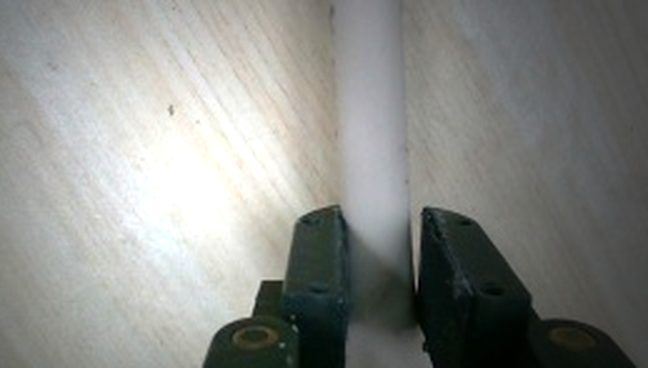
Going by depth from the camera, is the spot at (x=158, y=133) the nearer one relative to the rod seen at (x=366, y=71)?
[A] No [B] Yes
A
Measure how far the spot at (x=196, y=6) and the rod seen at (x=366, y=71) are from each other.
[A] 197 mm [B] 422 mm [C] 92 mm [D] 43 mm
D
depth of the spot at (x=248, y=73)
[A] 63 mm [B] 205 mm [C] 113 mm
C
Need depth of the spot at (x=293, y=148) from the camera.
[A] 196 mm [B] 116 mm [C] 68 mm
B
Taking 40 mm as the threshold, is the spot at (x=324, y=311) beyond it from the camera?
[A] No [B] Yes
B
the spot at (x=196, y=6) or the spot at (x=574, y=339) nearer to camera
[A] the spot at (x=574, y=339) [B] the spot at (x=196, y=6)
A
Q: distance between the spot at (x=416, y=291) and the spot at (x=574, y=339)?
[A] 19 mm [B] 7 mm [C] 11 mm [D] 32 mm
D
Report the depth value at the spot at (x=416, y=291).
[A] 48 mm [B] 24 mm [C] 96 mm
C
